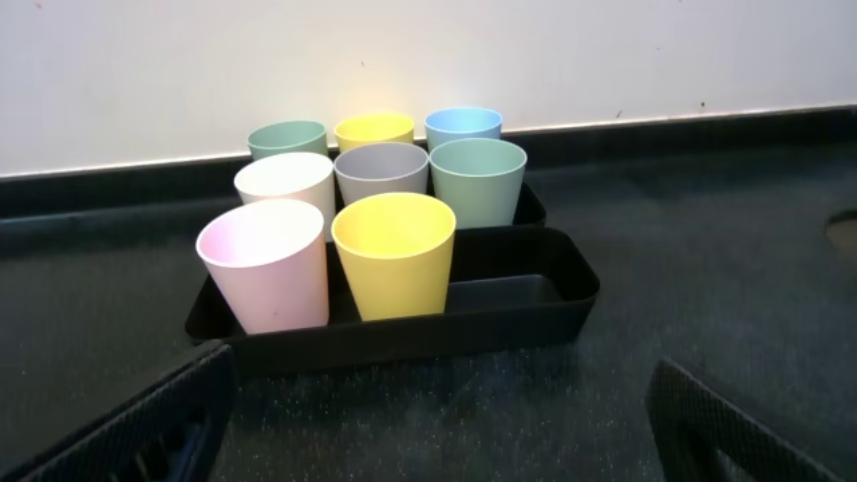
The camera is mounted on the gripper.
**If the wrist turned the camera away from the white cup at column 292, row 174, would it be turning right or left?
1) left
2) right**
2) right

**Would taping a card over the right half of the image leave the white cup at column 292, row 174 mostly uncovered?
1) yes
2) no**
1) yes

